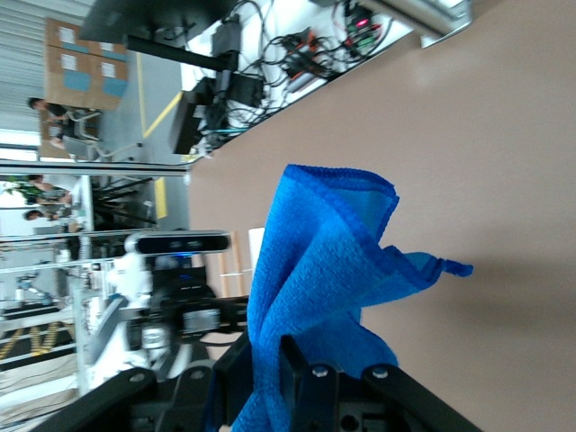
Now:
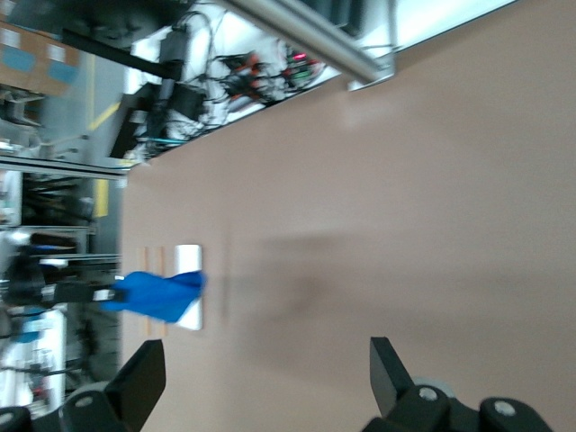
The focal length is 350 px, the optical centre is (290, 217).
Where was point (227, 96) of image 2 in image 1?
[285, 78]
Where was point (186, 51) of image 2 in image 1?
[240, 41]
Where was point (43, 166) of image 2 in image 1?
[114, 168]
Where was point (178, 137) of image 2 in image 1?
[238, 125]
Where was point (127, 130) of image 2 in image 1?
[190, 125]
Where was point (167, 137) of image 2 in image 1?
[228, 127]
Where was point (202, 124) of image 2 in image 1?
[262, 109]
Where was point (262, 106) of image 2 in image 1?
[324, 81]
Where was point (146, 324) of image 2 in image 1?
hidden
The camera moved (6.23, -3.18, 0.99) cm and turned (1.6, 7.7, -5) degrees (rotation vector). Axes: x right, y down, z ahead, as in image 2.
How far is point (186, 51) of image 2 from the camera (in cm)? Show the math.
In image 1: (240, 41)
Lens distortion: small
With the camera's turn undone = (240, 41) rotated by (-1.6, -7.7, 5) degrees = (207, 43)
Shift in x = 207 - 186 = 21 px
Pixels from centre = 207 - 290 = -83 px
Depth = (focal length * move right - pixels from centre * move ahead) / shift = (350 * 6.23 - (-83) * 0.99) / 21 = (2180.5 - (-82.17)) / 21 = 2262.67 / 21 = 107.7 cm
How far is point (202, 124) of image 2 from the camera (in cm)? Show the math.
In image 1: (262, 109)
Lens distortion: small
With the camera's turn undone = (262, 109) rotated by (-1.6, -7.7, 5) degrees = (224, 114)
Shift in x = 224 - 202 = 22 px
Pixels from centre = 224 - 290 = -66 px
Depth = (focal length * move right - pixels from centre * move ahead) / shift = (350 * 6.23 - (-66) * 0.99) / 22 = (2180.5 - (-65.34)) / 22 = 2245.84 / 22 = 102.1 cm
